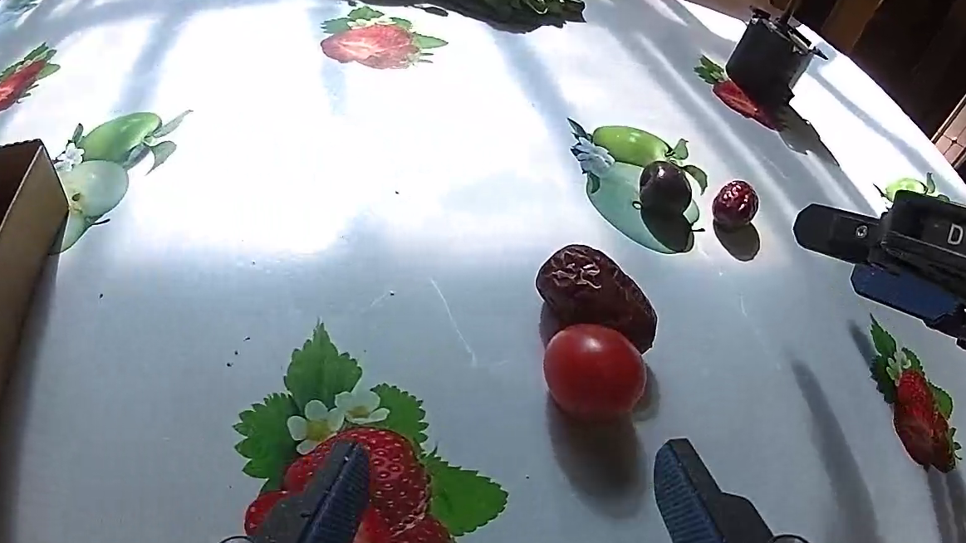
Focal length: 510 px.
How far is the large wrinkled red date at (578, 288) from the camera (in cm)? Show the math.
Actual span: about 4.2 cm
Edge pixels: (535, 276), (654, 311)
Span in the image = sqrt((654 - 535)^2 + (311 - 276)^2) = 124 px
Depth = focal length * actual span / span in the image = 510 * 4.2 / 124 = 17.3 cm
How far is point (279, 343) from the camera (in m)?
0.152
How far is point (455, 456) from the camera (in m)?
0.147
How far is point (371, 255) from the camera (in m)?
0.178
